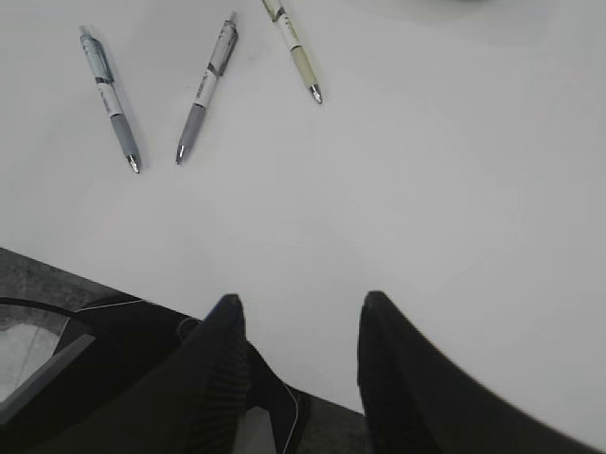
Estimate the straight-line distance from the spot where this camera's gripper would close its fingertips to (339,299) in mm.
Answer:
274

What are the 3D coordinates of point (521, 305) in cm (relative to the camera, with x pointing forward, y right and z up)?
(38.2, 17.7, -7.9)

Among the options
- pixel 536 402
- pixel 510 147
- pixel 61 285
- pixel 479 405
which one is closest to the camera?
pixel 479 405

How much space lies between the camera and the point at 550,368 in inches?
14.70

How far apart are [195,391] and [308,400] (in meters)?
1.147

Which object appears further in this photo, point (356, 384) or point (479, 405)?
point (356, 384)

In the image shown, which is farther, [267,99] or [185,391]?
[267,99]

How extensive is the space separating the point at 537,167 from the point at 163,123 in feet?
1.075

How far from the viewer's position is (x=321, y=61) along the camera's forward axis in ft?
1.382

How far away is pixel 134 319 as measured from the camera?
3.165 ft

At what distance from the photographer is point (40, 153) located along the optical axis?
0.419m

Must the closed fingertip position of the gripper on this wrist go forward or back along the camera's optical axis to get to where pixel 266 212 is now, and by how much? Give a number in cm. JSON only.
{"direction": "forward", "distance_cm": 28.1}

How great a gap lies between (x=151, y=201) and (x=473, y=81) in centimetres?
30.3

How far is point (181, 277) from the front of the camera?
397 mm

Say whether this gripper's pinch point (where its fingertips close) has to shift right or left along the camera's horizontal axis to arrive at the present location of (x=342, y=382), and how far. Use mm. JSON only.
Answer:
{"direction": "right", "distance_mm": 32}

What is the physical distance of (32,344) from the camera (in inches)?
42.74

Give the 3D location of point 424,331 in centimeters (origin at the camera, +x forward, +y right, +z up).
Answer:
(38.2, 9.8, -10.0)

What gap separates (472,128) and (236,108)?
0.208 metres

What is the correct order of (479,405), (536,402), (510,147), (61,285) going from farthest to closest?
(61,285) > (510,147) > (536,402) > (479,405)

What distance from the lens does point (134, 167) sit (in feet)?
1.328

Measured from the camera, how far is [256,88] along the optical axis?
420 millimetres

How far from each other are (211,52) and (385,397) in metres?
0.392

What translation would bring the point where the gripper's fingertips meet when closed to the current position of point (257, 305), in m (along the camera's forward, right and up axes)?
(0.270, -0.039, -0.056)

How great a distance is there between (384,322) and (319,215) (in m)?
0.301

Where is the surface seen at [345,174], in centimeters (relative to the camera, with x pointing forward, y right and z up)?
(40.5, 3.5, 3.0)

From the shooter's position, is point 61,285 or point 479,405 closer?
point 479,405

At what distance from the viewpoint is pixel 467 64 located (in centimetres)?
41.5
